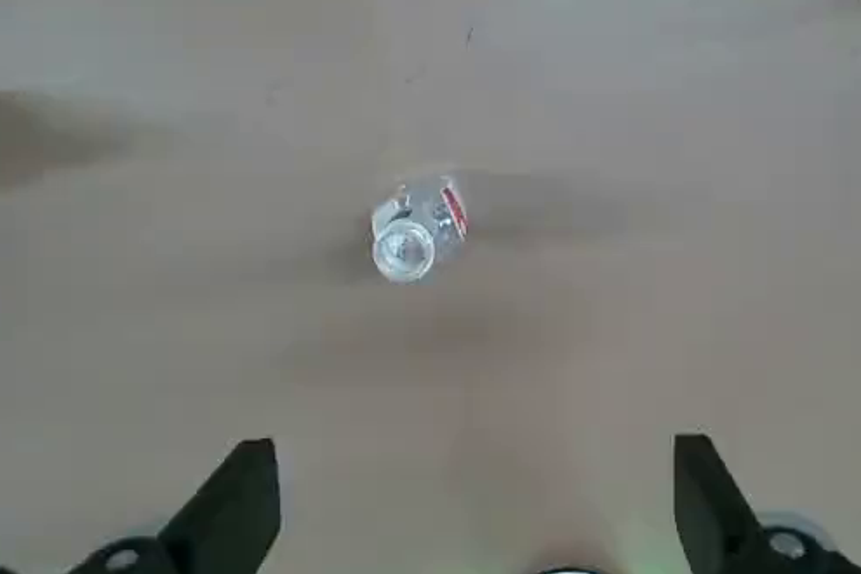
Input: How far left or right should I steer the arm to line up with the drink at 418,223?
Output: left by 6.2 centimeters
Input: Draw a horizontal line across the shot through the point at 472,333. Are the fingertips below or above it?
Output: below
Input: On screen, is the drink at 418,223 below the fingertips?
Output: no
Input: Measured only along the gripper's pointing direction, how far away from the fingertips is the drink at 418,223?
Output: 31.1 centimeters
